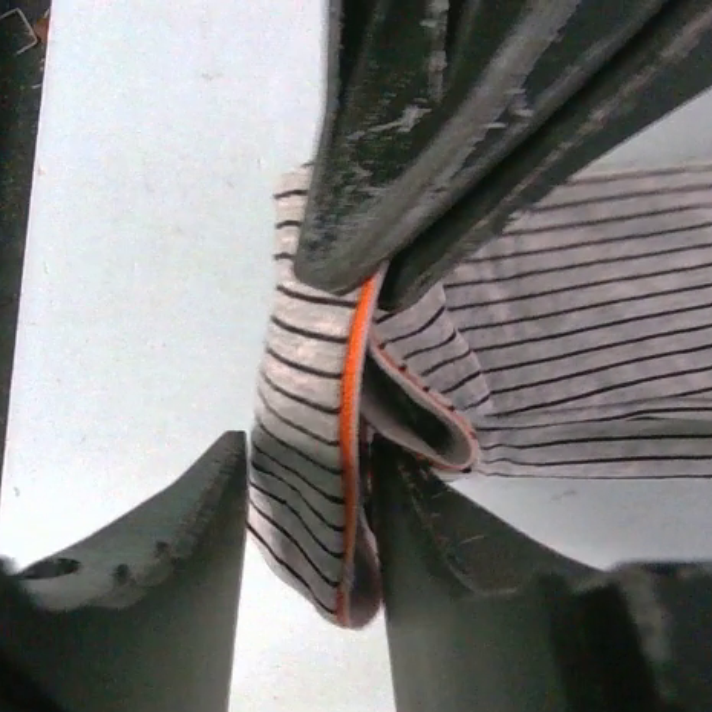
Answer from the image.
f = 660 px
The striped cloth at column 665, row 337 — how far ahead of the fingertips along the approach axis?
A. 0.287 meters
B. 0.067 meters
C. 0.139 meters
B
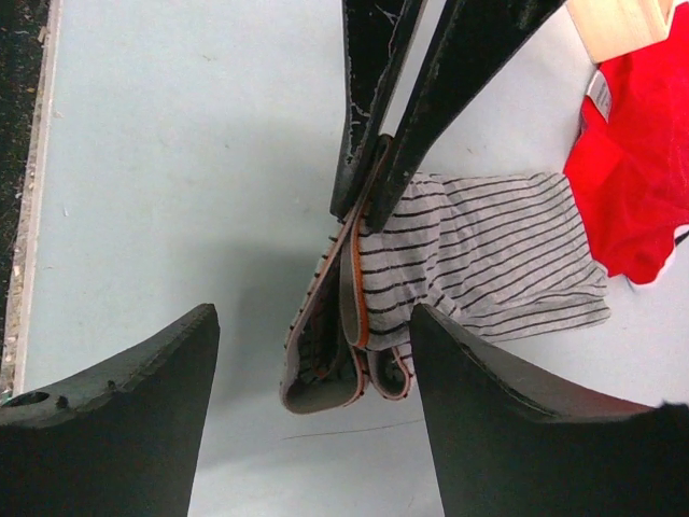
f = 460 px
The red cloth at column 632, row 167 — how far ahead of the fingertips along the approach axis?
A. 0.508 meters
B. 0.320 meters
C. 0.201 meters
C
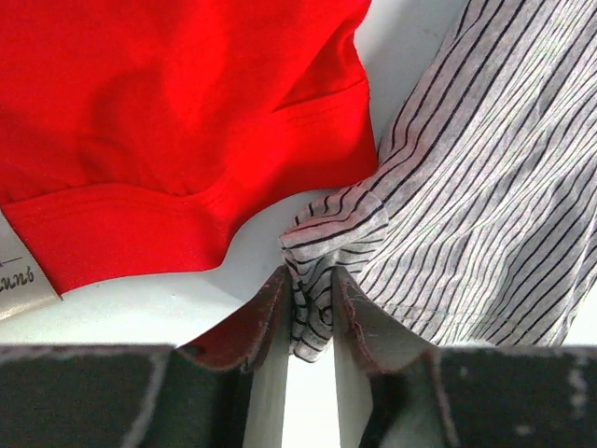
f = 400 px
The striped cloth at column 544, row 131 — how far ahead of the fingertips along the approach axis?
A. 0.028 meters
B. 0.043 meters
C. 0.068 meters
C
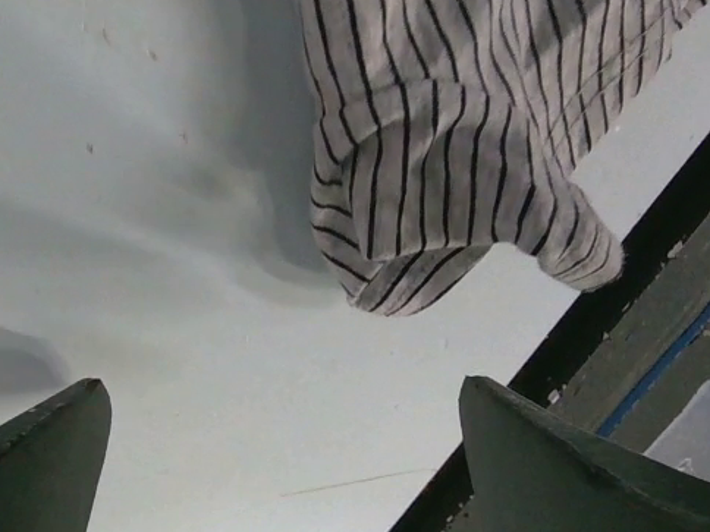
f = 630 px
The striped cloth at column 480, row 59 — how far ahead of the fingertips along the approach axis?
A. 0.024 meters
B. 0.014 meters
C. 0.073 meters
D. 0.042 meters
D
